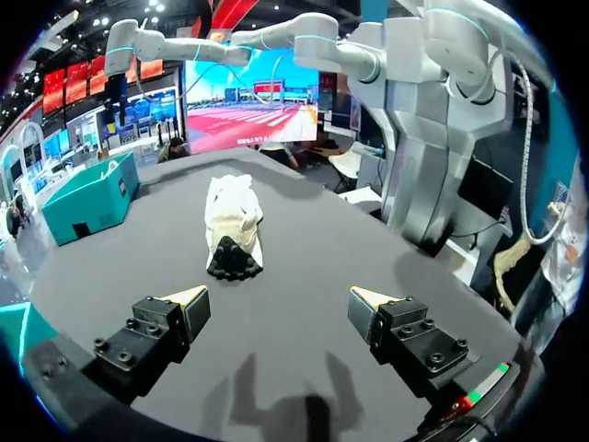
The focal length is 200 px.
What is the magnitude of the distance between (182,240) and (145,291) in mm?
140

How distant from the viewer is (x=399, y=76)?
0.368 metres

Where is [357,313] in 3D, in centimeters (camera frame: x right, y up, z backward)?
(3.7, -5.1, -9.3)

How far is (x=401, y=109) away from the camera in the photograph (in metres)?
0.421

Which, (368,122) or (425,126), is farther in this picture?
(368,122)

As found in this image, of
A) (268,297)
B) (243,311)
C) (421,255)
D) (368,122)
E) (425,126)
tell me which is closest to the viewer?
(243,311)

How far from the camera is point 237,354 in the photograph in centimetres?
18.6

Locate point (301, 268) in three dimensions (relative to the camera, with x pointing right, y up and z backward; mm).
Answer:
(20, -79, -315)

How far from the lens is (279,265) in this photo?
12.53 inches

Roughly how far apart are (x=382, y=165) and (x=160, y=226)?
1188 mm

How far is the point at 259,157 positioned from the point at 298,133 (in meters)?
2.134

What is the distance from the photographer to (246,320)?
0.749 feet

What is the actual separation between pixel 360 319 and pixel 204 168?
2.698 ft

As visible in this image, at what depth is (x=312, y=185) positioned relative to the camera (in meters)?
0.604

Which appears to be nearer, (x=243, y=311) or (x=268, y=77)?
(x=243, y=311)

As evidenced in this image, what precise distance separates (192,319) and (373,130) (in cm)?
153.6

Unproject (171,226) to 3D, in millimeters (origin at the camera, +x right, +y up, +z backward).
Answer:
(-276, -13, -400)

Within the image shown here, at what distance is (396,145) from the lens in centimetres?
65.2

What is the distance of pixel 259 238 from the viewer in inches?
14.82

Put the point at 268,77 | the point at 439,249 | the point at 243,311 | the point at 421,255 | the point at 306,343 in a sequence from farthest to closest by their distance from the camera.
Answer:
the point at 268,77, the point at 439,249, the point at 421,255, the point at 243,311, the point at 306,343

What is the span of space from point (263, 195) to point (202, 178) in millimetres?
286

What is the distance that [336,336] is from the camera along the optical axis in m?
0.211

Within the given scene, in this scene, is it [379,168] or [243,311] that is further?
[379,168]
